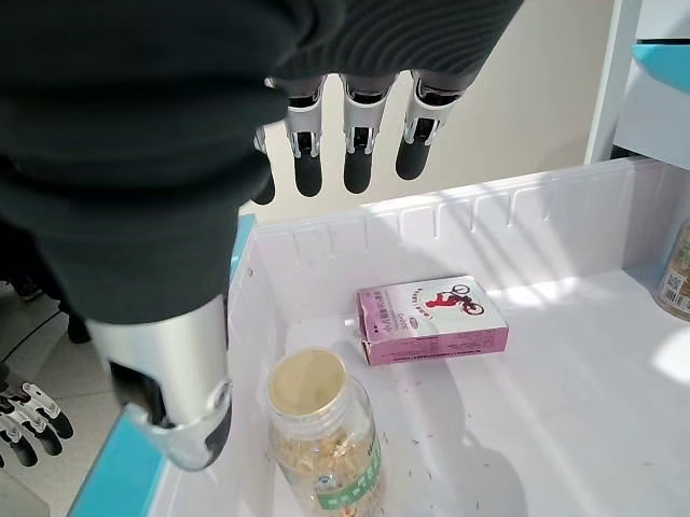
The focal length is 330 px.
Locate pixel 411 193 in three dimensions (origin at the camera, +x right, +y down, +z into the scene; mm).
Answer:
(126, -118, 577)

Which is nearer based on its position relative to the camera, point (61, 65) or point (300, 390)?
point (61, 65)

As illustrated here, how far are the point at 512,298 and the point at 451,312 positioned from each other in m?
0.075

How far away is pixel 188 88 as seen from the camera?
4.5cm

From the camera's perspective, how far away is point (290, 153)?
0.539 meters

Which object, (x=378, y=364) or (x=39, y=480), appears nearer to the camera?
(x=378, y=364)

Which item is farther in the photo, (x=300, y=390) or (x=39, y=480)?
(x=39, y=480)

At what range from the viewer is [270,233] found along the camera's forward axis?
11.43 inches

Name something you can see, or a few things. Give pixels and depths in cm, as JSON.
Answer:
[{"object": "small lidded jar", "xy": [322, 431], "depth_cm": 14.7}, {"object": "pink medicine box", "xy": [431, 320], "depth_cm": 26.9}]

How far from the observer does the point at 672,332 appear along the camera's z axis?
25.3 cm

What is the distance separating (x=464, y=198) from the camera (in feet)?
0.916

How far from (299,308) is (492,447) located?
19.3 cm

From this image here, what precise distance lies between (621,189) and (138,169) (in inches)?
13.83

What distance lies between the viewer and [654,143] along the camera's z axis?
265mm

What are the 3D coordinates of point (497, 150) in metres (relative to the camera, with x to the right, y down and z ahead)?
(0.256, -0.179, 0.536)

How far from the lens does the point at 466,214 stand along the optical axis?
0.941 ft

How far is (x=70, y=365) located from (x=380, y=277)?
135.2 centimetres

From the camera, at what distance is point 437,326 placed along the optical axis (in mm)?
263
